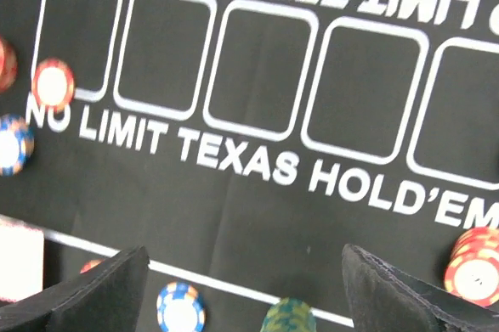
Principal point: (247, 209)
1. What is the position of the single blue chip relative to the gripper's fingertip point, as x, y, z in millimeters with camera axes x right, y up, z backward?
(-53, -58, -153)
